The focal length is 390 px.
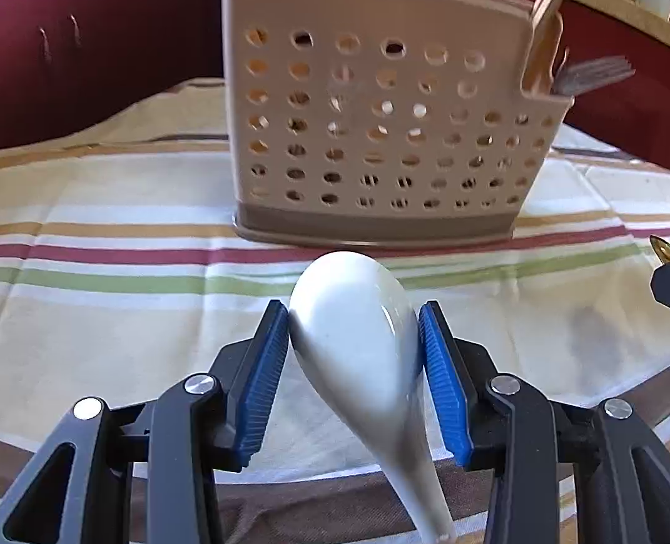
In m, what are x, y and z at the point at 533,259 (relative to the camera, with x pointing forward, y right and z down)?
(0.232, 0.131, -0.005)

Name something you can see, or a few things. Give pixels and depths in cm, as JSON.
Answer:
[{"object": "metal fork", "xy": [593, 73], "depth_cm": 15.9}, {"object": "striped tablecloth", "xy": [42, 264], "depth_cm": 19.1}, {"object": "beige perforated utensil caddy", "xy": [386, 126], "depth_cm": 16.8}, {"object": "white ceramic spoon", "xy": [361, 351], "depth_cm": 10.5}]

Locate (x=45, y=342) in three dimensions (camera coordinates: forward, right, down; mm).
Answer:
(161, -154, 44)

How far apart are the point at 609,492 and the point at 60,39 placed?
2.445ft

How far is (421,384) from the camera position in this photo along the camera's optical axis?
108mm

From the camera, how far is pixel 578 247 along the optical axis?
243 millimetres

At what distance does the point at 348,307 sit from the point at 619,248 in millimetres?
256

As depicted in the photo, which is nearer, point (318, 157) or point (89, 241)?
point (318, 157)

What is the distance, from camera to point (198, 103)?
14.28 inches

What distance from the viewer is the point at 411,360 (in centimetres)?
10.6

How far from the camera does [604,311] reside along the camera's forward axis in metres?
0.205

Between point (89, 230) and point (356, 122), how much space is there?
0.182m

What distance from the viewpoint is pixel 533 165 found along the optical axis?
0.649ft

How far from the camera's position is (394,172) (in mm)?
188

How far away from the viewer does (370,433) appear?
0.104 meters

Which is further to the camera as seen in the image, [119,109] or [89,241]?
[119,109]

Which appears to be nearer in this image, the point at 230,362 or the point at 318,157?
the point at 230,362

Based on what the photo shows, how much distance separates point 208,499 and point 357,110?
0.158m
